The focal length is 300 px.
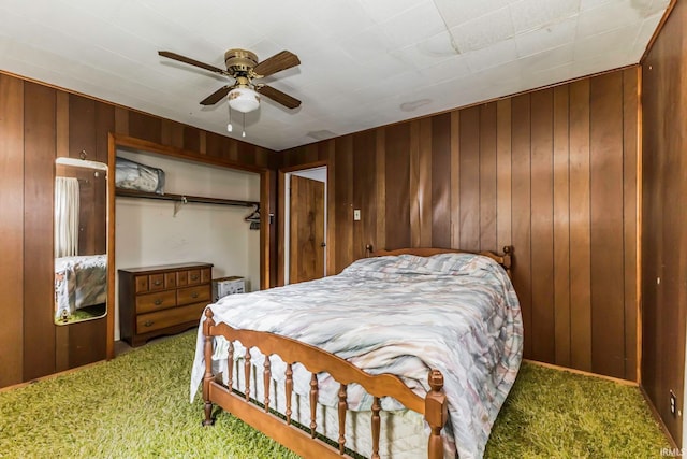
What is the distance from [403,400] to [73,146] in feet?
11.0

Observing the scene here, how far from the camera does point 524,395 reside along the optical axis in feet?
7.02

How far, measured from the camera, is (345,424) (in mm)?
1348

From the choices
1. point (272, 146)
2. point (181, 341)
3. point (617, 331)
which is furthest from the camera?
point (272, 146)

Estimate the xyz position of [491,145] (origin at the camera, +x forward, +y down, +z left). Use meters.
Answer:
(2.92, -0.81, -1.42)

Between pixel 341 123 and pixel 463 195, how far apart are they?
158 centimetres

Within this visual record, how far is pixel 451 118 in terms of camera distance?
314 cm

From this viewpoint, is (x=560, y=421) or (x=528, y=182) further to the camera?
(x=528, y=182)

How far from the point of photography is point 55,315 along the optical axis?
8.51 ft

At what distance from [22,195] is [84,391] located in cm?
162

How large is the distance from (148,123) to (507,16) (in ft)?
10.9

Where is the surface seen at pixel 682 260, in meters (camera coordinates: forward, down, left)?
(1.53, 0.16, -1.70)

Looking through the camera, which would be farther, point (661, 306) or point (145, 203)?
point (145, 203)

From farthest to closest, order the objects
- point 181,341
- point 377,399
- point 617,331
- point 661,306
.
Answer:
point 181,341 → point 617,331 → point 661,306 → point 377,399

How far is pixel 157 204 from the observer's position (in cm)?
384

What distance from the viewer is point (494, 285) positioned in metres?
2.40

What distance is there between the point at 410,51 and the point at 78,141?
2.95 meters

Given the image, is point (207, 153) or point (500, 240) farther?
point (207, 153)

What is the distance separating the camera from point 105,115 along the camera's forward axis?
2.89 m

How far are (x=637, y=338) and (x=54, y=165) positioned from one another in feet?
16.0

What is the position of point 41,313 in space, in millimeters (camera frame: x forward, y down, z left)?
(2518, 694, 2505)

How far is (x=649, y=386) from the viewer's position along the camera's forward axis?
2.02 meters

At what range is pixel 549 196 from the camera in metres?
2.63
